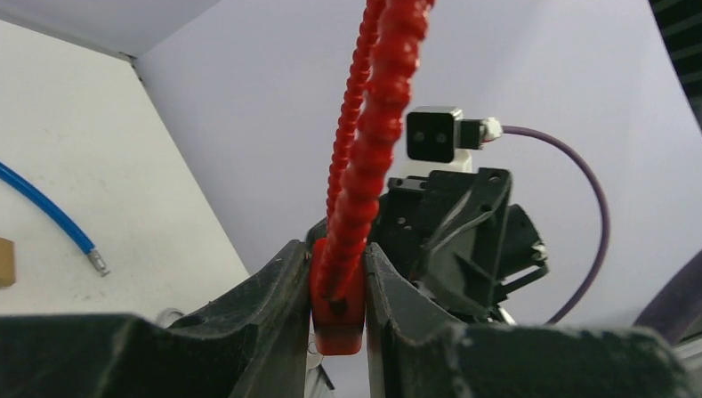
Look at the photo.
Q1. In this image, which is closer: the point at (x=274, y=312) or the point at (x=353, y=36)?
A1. point at (x=274, y=312)

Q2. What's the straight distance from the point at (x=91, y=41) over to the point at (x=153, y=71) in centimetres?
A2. 13.2

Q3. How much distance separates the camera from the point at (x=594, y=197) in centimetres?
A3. 78.8

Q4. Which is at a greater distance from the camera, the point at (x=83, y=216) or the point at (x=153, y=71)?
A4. point at (x=153, y=71)

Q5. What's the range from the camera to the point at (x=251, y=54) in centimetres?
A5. 78.5

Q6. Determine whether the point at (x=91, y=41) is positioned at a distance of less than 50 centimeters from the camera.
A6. No

